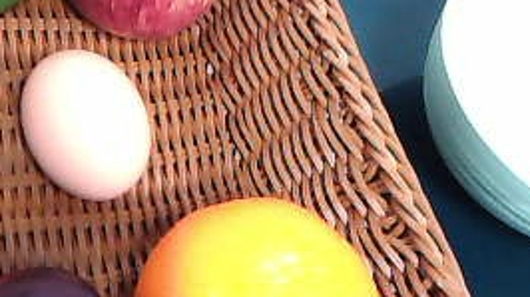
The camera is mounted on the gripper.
Judging by the image, how wide do you think the egg is? Roughly is fine. Don't use digits.
forty-four millimetres

